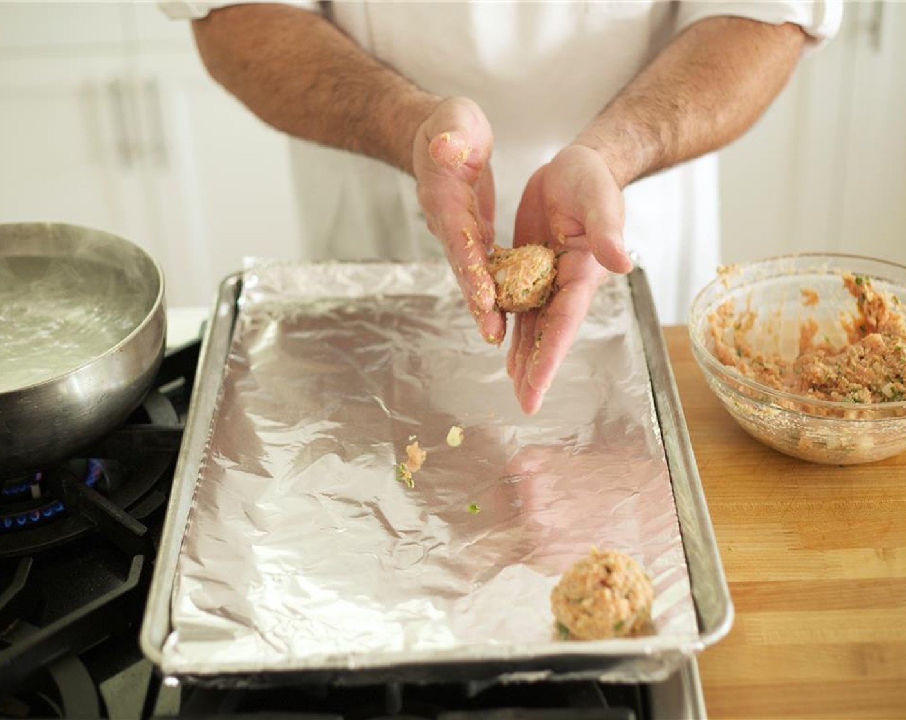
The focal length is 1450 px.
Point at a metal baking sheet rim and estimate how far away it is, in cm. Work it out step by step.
Location: (492, 663)
Edges: (166, 527), (723, 573)
Size in pixels = √((723 − 166)² + (573 − 527)²) = 559 px
Real size ≈ 33.0 cm
Depth = focal length × real size / size in pixels = 1450 × 33.0 / 559 = 85.6 cm
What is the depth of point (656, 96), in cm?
115.9
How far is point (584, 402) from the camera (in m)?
1.034
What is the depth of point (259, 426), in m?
1.015
